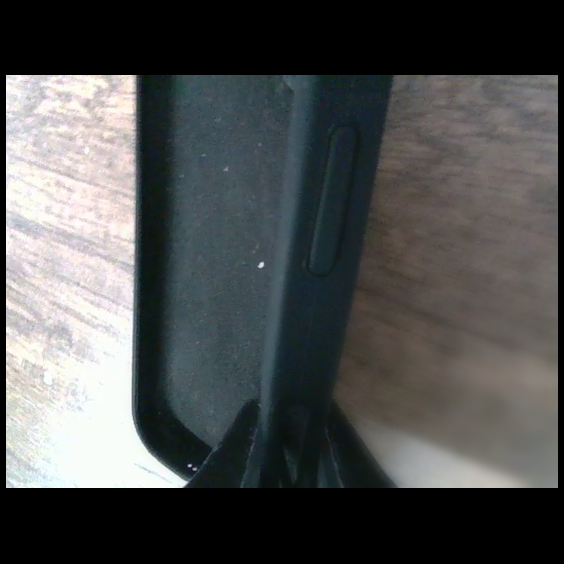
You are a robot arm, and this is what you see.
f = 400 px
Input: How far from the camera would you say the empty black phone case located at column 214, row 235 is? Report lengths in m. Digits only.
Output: 0.107
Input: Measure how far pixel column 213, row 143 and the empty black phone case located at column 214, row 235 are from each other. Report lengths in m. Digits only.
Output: 0.024
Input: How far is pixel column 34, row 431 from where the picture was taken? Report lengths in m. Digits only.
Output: 0.174
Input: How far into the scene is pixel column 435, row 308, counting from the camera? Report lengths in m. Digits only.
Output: 0.088
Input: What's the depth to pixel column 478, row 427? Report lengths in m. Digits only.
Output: 0.090
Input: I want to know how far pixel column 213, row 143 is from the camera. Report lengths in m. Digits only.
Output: 0.102
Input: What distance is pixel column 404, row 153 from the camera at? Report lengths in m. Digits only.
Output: 0.084
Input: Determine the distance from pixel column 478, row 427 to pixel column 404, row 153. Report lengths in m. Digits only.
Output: 0.063
